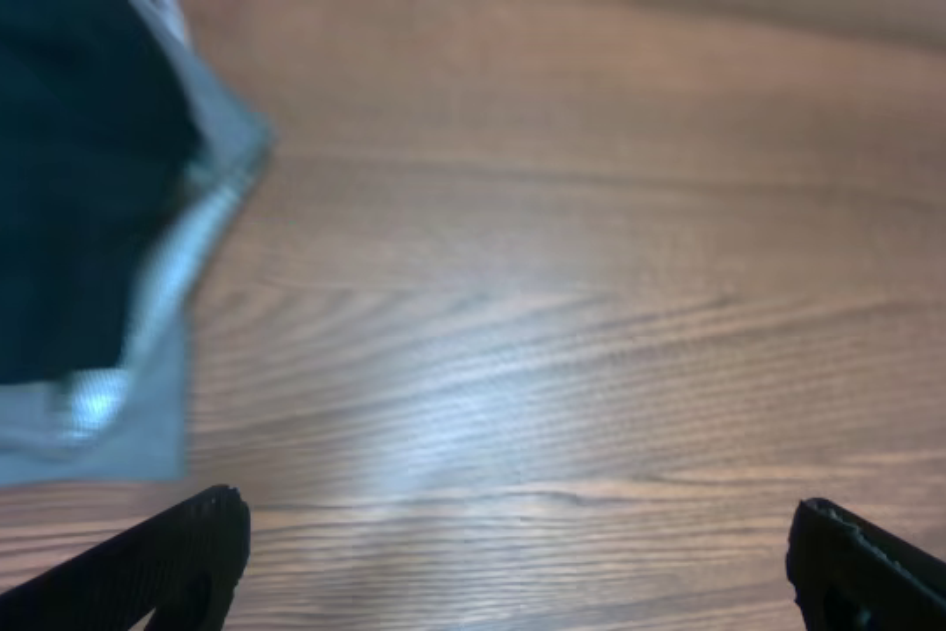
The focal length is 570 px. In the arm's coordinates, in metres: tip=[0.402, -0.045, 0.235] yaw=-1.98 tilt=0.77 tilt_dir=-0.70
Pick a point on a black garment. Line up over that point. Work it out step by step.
Black garment: pixel (77, 132)
Spot straight below the gripper: (401, 487)
Gap right in the picture ≈ -0.141 m
Gap up in the picture ≈ 0.132 m
Picture right, in the arm's axes = (cos(yaw), sin(yaw)) = (cos(-1.98), sin(-1.98)) = (-0.398, -0.917)
Picture up, in the arm's axes = (-sin(yaw), cos(yaw)) = (0.917, -0.398)
Move = gap right × picture right + gap up × picture up = -0.141 × (-0.398, -0.917) + 0.132 × (0.917, -0.398) = (0.177, 0.077) m
Goal = tip + move = (0.402, -0.045) + (0.177, 0.077) = (0.579, 0.032) m
Distance to move = √(0.177² + 0.077²) = 0.193 m
Lined up to begin with (within 0.02 m)? 0.193 ≥ 0.02, so no
